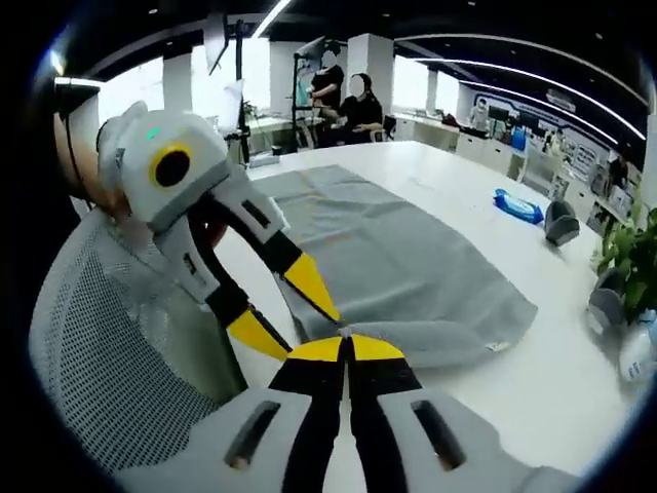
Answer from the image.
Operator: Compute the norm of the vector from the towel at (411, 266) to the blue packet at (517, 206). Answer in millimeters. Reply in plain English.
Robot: The distance from the towel at (411, 266) to the blue packet at (517, 206) is 462 mm.
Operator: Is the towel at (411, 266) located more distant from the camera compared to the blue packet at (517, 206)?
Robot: No.
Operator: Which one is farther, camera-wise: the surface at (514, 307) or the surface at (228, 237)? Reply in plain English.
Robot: Looking at the surface at (514, 307) and the surface at (228, 237), the one further back is the surface at (228, 237).
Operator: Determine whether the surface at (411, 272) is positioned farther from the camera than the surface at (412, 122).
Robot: No.
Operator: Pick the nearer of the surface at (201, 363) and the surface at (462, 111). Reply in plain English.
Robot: Measured from the camera, the closer of the surface at (201, 363) and the surface at (462, 111) is the surface at (201, 363).
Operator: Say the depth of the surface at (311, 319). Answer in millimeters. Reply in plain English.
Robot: The picture puts the surface at (311, 319) at a depth of 242 mm.
